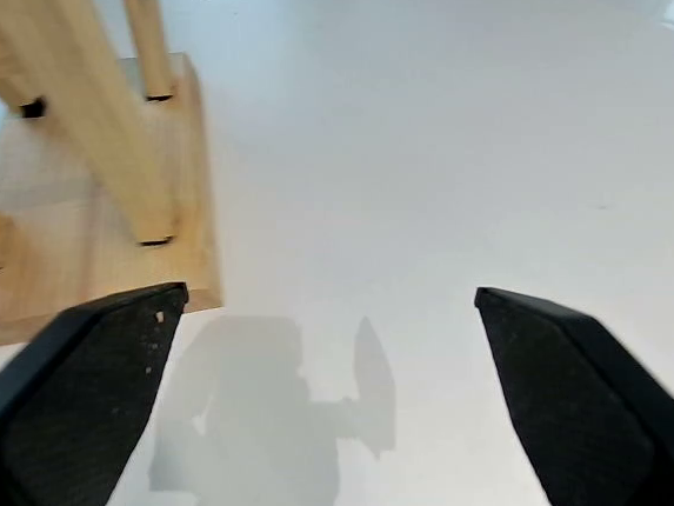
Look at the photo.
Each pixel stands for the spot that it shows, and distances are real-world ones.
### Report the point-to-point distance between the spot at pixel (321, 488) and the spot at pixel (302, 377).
48mm.

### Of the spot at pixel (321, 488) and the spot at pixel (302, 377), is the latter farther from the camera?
Yes.

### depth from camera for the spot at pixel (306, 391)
171mm.

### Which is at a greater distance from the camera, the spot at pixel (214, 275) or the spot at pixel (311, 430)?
The spot at pixel (214, 275).

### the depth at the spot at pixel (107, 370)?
71mm.

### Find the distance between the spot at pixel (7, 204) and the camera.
216mm.

